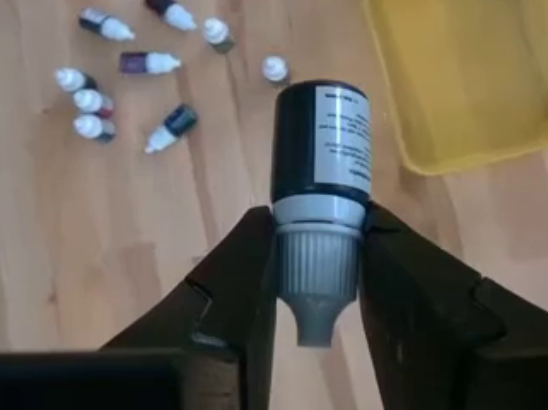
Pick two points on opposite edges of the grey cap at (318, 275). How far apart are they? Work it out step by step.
Actual span ≈ 2.1 cm
Opposite edges: (318, 222), (318, 345)
Apparent span = 345 - 222 = 123 px
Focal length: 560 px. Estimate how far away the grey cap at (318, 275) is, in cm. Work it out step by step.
Depth = focal length × actual span / apparent span = 560 × 2.1 / 123 = 9.6 cm
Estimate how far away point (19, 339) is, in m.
0.449
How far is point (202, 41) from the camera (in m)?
0.457
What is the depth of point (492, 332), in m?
0.063
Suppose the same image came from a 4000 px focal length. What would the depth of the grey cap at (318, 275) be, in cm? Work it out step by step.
Depth = focal length × actual span / apparent span = 4000 × 2.1 / 123 = 68.3 cm
